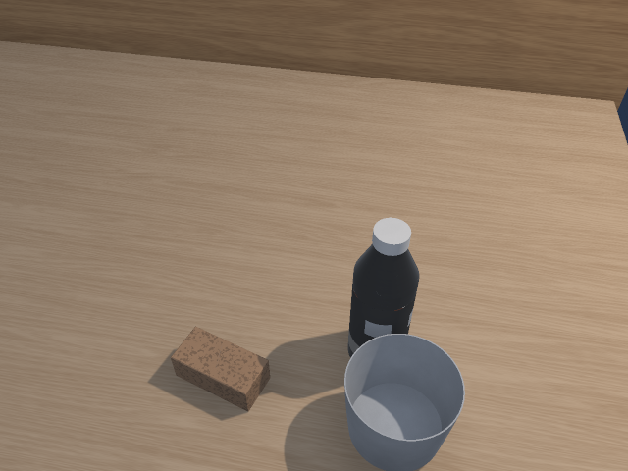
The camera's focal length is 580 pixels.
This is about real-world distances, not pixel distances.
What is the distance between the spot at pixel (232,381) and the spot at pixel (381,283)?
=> 0.163 m.
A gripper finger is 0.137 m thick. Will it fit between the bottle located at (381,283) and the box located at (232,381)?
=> No.
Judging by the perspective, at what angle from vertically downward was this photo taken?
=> 44 deg.
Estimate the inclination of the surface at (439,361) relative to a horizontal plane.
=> 86 deg.
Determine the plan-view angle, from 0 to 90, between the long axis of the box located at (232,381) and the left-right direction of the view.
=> 27 deg.
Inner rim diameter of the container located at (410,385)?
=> 0.094 m.
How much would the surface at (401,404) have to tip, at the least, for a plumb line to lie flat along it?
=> 90 deg.
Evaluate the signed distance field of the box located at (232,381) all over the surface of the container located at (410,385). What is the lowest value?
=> 0.079 m.
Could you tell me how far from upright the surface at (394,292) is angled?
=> 23 deg.
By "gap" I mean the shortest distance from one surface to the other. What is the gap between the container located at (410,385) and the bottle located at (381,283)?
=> 0.006 m.
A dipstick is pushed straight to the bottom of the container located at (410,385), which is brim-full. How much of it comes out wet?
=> 0.072 m.
